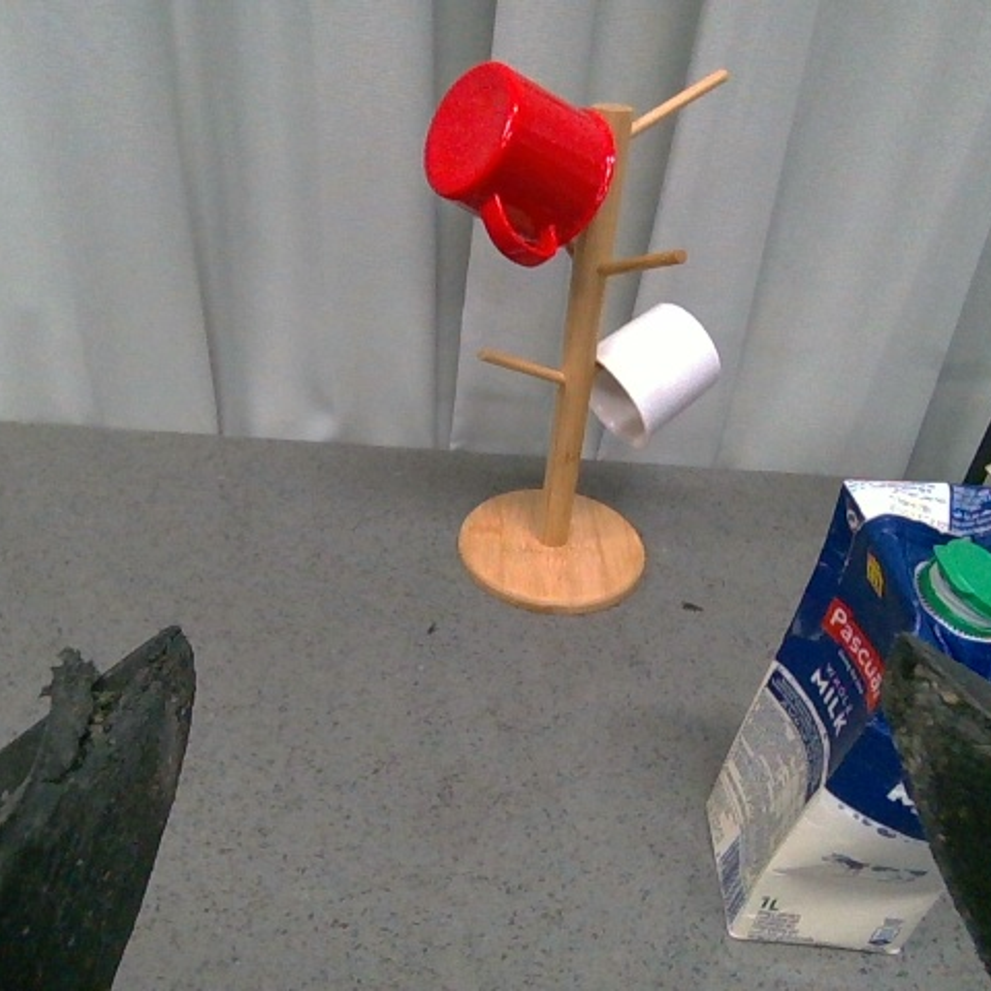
my fingertips and the wooden mug tree: how far apart? Use centimeters. Return JSON.
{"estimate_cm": 41.5}
gripper to the small white cup: go left or go right? Return JSON.
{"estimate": "right"}
Along the gripper's forward direction, how far do the fingertips have left to the red mug? Use centimeters. Return JSON.
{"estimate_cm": 33.0}
How far ahead of the fingertips, along the gripper's axis, is the small white cup? Use centimeters. Return JSON.
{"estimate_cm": 39.7}
